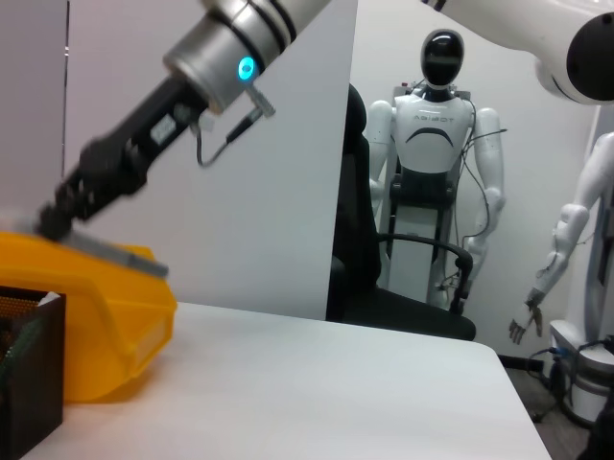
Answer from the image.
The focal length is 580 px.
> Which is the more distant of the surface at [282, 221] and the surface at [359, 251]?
surface at [359, 251]
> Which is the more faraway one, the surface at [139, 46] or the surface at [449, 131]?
surface at [449, 131]
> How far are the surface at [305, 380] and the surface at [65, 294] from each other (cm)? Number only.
26.1
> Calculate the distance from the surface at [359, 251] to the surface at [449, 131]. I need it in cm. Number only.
63.4
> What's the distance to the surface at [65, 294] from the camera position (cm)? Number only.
46.5
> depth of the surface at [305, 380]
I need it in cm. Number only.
61.0
